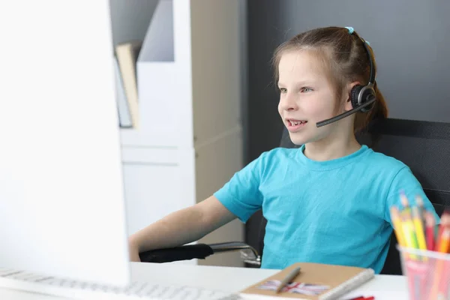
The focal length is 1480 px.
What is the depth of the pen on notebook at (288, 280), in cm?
261.4
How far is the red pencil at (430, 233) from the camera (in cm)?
235.0
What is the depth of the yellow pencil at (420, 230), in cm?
235.5
